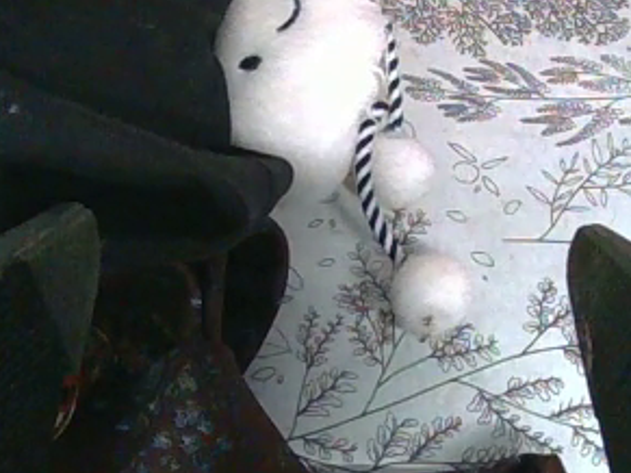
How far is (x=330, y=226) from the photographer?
265mm

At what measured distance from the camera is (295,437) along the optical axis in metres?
0.238

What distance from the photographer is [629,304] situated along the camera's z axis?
0.399ft

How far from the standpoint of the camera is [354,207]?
0.266 m

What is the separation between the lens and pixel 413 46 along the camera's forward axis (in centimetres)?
29.3

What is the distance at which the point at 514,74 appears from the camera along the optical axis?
0.289 metres

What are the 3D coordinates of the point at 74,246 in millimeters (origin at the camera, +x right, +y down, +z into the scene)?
(-41, 1, 145)

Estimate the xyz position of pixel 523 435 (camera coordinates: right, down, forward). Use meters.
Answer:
(0.057, 0.054, 0.235)

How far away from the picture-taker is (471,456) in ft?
0.764

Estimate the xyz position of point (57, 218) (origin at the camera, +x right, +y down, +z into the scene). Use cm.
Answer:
(-4.3, -0.3, 14.3)

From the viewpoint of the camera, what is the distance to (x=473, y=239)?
10.28 inches

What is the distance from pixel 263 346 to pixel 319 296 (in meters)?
0.022

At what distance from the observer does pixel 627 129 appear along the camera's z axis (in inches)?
10.98

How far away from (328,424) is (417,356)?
31mm

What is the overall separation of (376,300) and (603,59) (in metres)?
0.123

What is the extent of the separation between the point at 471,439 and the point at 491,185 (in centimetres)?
8.1
